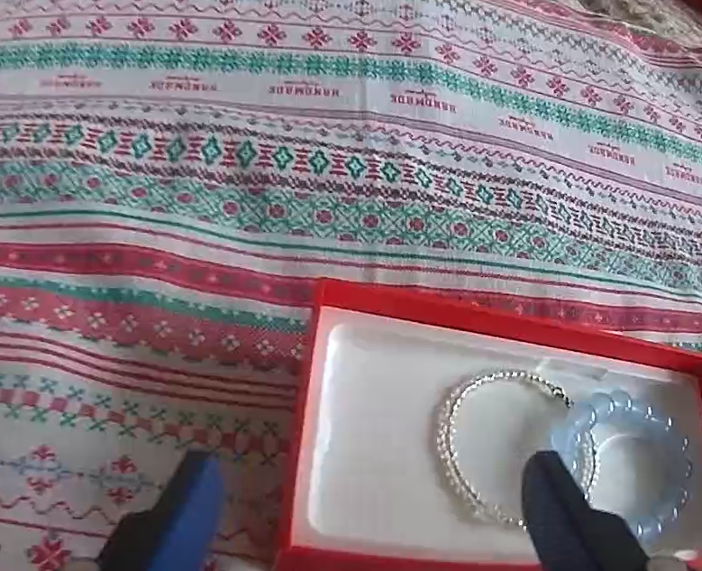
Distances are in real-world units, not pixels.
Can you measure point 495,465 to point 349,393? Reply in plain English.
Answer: Taking depth into account, point 495,465 and point 349,393 are 5.8 cm apart.
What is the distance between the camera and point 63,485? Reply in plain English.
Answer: The camera depth at point 63,485 is 16.8 cm.
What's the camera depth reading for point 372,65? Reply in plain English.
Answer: From the viewpoint of this photo, point 372,65 is 32.6 cm away.
